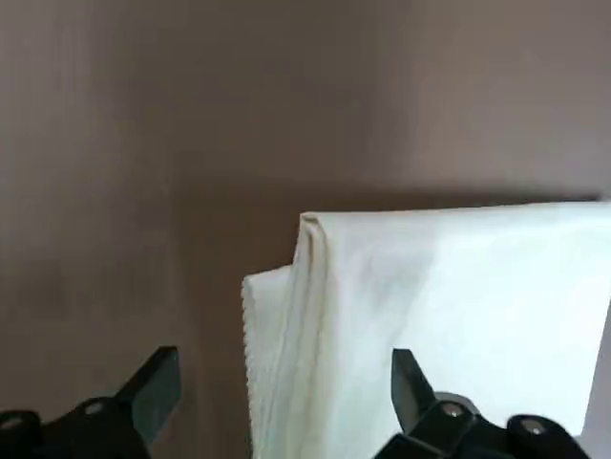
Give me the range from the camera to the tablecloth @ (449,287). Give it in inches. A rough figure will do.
It's roughly 9 in from the lens.

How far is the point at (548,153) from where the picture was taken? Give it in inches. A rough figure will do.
About 11 in.

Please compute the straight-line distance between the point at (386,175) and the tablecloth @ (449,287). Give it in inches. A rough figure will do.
Just about 3 in.

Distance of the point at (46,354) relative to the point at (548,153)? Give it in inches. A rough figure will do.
~13 in

